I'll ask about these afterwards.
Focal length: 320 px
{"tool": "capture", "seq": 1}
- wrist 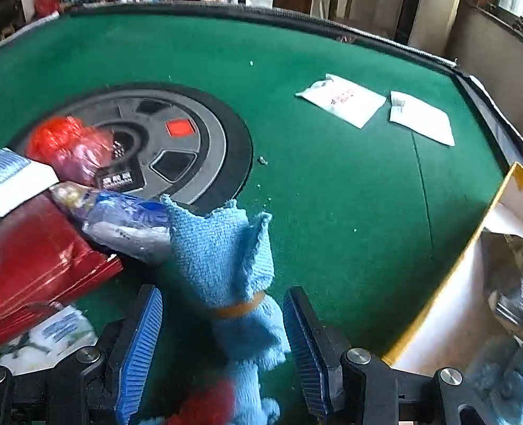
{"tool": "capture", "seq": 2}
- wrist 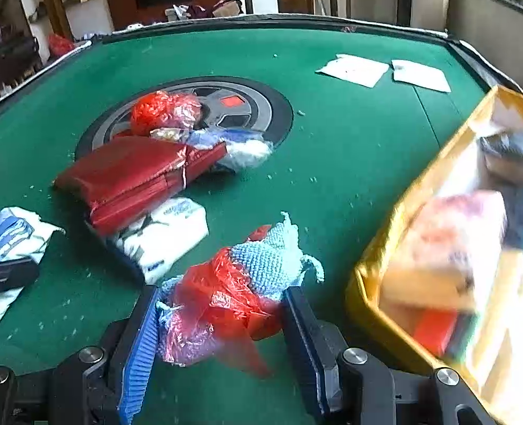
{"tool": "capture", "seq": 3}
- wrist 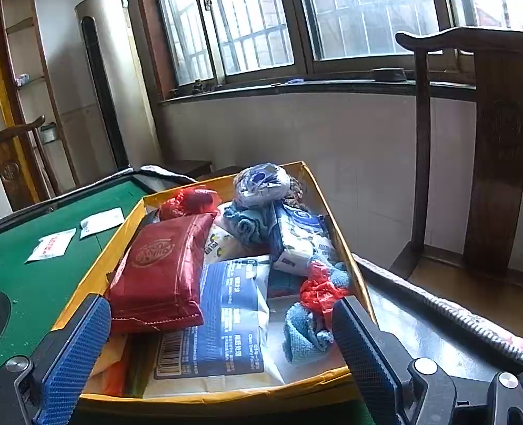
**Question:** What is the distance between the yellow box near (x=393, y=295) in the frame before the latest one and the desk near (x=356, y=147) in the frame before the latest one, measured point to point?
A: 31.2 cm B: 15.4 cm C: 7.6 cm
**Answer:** B

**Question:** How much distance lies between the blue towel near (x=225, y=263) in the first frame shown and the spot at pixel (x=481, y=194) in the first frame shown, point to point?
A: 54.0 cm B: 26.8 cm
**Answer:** B

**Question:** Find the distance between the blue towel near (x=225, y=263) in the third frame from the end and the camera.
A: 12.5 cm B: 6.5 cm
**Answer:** A

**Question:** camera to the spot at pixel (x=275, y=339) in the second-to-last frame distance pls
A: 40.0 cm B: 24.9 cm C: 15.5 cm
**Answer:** C

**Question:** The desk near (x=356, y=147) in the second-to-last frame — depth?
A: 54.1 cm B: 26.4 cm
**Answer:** B

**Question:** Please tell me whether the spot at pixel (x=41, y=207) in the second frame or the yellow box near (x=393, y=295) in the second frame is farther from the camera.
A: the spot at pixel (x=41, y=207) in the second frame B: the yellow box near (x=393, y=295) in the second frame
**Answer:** A

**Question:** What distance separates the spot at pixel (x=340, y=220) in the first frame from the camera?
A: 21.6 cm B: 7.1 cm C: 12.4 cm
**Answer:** A

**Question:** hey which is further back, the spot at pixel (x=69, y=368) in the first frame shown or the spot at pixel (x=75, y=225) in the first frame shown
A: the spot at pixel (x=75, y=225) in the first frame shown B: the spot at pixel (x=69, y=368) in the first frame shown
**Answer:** A

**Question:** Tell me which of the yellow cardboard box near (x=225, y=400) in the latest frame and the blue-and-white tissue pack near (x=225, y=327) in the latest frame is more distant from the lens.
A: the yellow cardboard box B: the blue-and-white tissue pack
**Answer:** B

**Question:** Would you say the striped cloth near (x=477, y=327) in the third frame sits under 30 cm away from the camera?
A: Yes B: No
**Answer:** A

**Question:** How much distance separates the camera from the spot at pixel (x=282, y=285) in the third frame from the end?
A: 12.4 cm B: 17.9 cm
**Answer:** B

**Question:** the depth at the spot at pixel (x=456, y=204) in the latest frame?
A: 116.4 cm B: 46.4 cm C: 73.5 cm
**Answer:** C

